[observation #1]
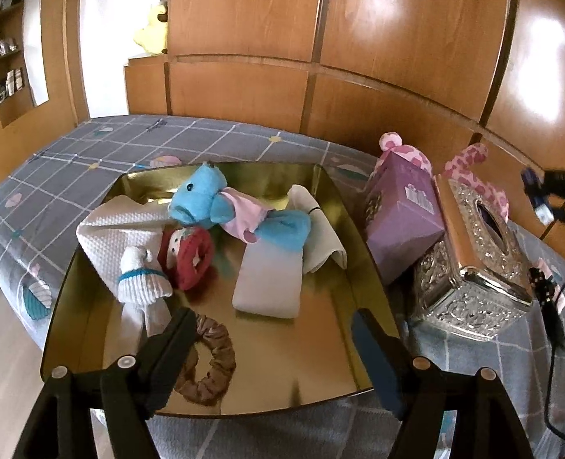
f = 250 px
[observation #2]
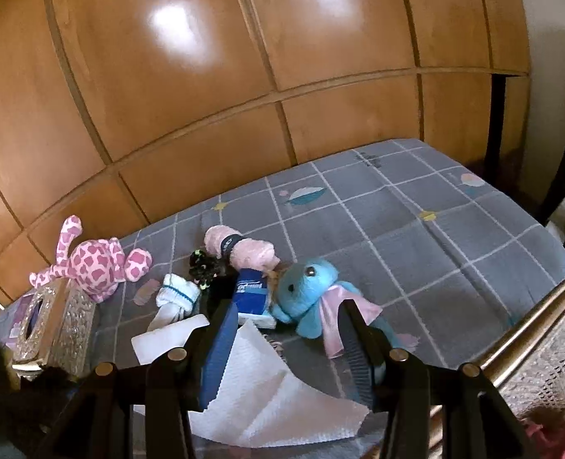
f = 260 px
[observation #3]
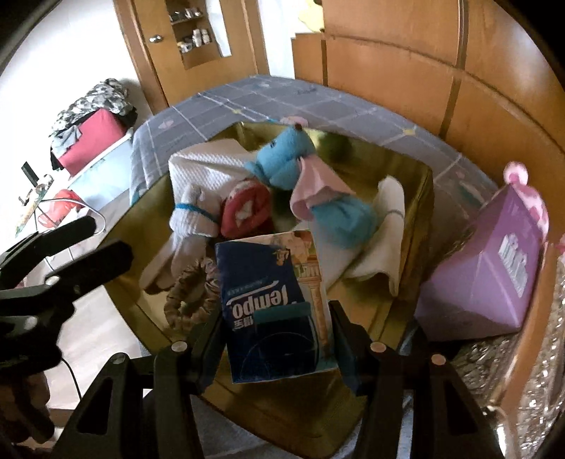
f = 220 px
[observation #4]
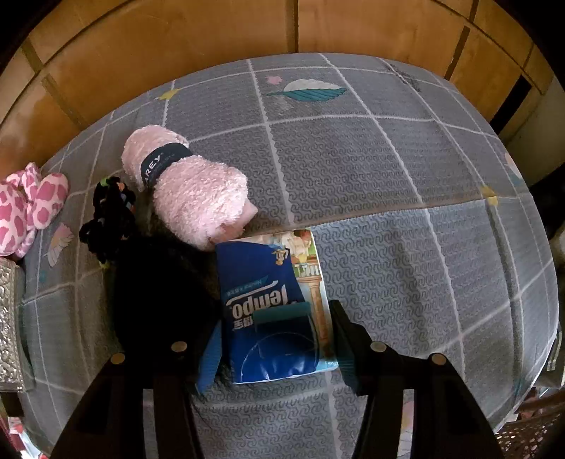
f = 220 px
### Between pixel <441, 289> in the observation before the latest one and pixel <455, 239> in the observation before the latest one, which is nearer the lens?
pixel <441, 289> in the observation before the latest one

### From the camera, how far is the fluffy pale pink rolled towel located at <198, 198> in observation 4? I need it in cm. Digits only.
10.8

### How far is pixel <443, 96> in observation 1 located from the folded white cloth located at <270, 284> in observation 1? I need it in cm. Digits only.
50.7

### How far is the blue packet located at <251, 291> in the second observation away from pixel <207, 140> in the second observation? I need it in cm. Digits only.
36.2

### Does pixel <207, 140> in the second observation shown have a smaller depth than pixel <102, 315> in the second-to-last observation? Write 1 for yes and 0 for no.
1

